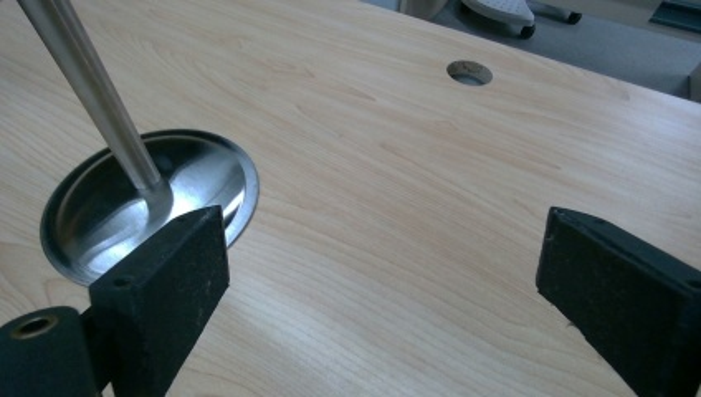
(1) Which is more close to camera, the spot at pixel (407, 290) or the spot at pixel (85, 169)?
Solution: spot at pixel (407, 290)
(2) Checking: how far is the pole from my camera right now? Answer in mm.
Solution: 194
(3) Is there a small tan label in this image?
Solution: No.
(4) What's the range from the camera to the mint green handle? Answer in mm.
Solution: No mint green handle visible.
